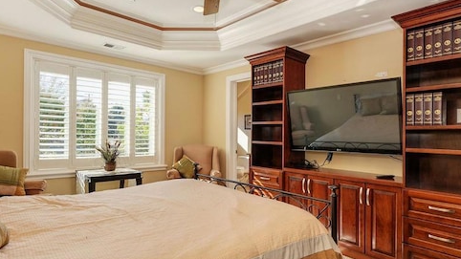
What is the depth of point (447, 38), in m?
2.62
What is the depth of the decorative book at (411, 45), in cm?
282.8
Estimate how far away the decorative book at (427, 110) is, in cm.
273.0
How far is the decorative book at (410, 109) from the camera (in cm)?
283.0
